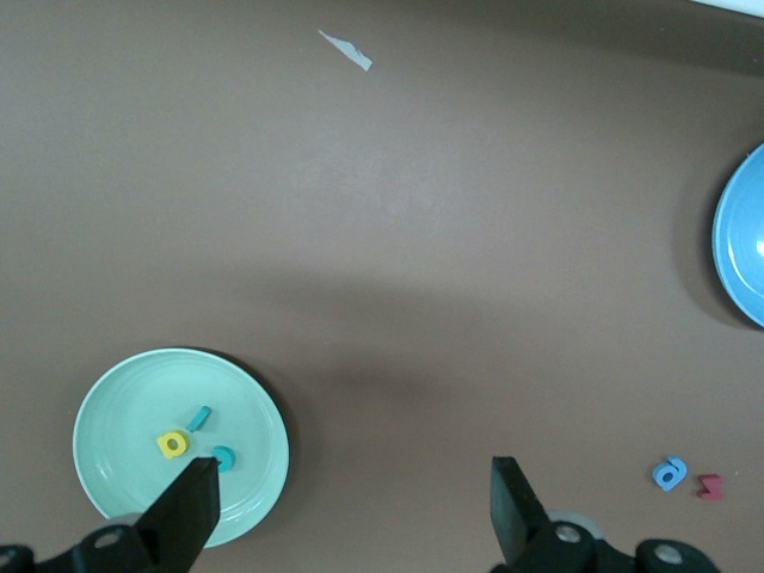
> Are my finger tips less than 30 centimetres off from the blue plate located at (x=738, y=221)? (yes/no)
no
